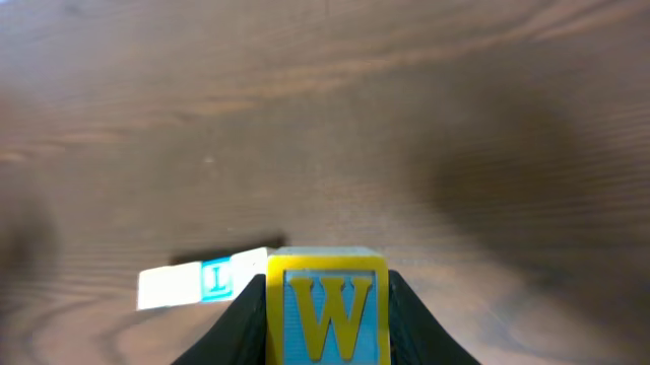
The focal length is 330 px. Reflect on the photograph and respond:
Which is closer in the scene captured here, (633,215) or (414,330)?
(414,330)

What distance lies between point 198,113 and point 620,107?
1.189ft

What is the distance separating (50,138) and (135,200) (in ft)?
0.619

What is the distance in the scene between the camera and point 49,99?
446mm

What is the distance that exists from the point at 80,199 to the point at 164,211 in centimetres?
12.4

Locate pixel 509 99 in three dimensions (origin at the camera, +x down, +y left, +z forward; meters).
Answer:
(-0.063, -0.145, 0.253)

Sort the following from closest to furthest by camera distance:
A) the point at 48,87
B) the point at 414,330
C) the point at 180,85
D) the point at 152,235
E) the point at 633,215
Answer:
the point at 414,330 → the point at 633,215 → the point at 152,235 → the point at 180,85 → the point at 48,87

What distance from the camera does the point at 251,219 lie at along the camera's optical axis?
29.4cm

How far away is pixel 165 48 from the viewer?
1.311ft

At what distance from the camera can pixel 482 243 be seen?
23.1cm

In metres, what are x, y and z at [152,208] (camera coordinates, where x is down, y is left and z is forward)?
(0.028, 0.172, 0.333)

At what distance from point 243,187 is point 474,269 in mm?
204

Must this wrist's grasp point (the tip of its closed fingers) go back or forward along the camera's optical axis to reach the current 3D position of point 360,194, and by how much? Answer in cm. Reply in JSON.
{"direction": "forward", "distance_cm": 17.5}

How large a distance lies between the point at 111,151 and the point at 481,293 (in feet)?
1.314

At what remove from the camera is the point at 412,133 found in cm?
27.0

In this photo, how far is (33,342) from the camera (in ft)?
1.096

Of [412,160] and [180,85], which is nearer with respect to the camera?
[412,160]

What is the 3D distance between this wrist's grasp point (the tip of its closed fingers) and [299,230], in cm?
18.4

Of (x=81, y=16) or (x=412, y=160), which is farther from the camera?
(x=81, y=16)

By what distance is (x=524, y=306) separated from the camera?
0.213 metres

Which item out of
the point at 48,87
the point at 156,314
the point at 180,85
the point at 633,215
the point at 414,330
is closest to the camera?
the point at 414,330

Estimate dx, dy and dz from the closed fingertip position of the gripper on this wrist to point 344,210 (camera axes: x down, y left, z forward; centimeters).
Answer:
(-1.1, -1.9, 17.5)

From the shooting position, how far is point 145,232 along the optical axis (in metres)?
0.328

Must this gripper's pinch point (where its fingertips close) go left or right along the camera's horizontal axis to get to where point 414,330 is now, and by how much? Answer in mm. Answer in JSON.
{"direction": "right", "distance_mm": 18}

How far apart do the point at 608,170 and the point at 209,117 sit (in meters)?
0.340

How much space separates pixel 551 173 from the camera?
22.9 centimetres

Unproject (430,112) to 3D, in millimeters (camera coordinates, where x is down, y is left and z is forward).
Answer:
(-57, -89, 270)
